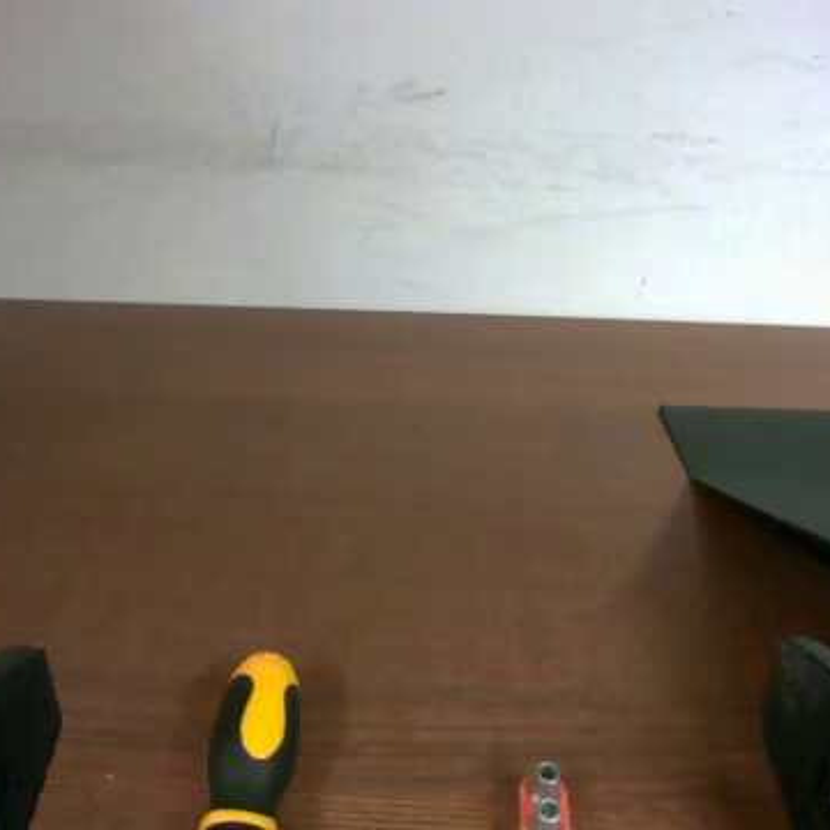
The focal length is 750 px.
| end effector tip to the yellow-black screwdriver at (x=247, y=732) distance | 6.9 inches. |
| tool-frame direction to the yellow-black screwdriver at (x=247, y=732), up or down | Down. |
